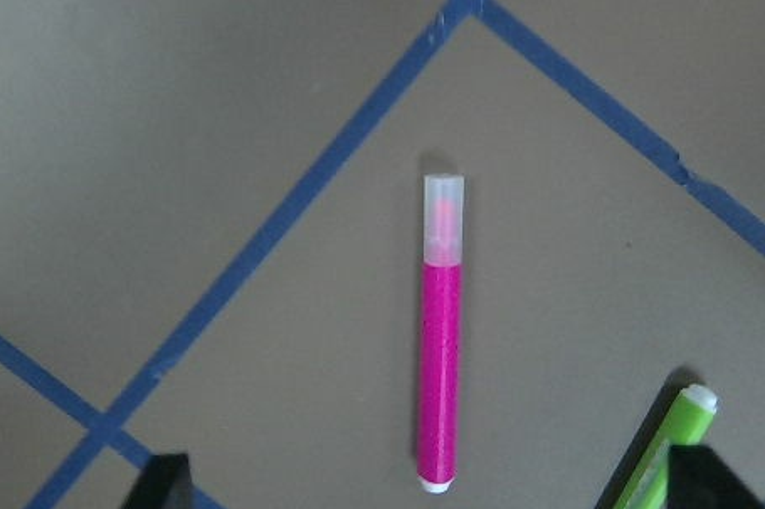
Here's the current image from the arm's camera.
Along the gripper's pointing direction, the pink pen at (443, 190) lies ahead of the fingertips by 0.154 metres.
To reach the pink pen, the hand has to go right.
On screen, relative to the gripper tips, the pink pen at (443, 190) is higher.
